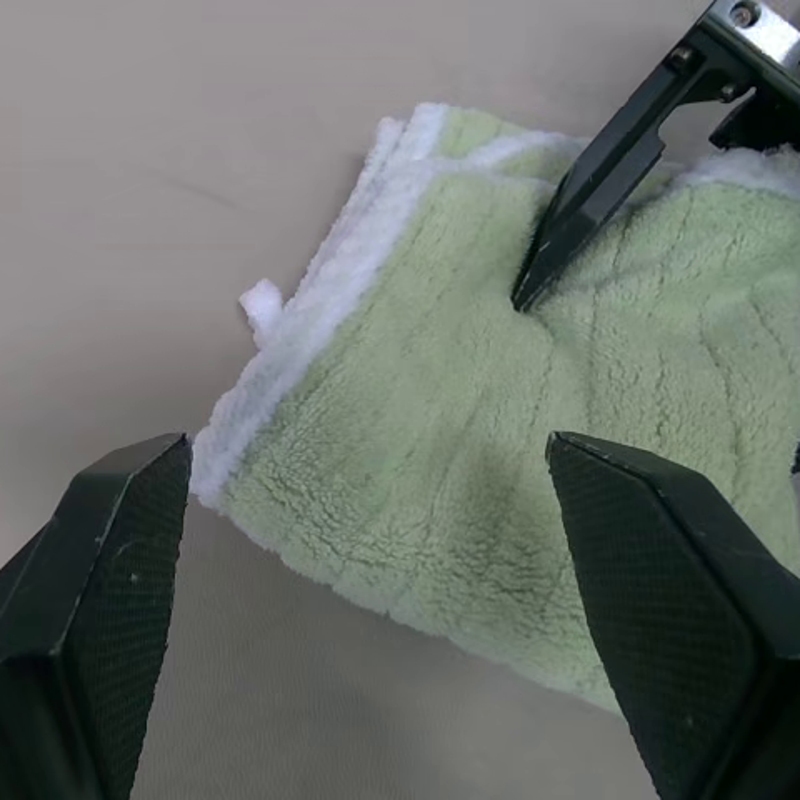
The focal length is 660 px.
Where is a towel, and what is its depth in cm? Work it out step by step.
Pixel: (524, 450)
Edge pixels: (242, 371), (797, 443)
Apparent span = √((797 − 242)² + (443 − 371)²) = 560 px
Actual span ≈ 11.7 cm
Depth = focal length × actual span / apparent span = 660 × 11.7 / 560 = 13.8 cm
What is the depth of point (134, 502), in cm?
7.7
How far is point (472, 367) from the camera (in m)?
0.144
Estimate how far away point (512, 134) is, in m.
0.194
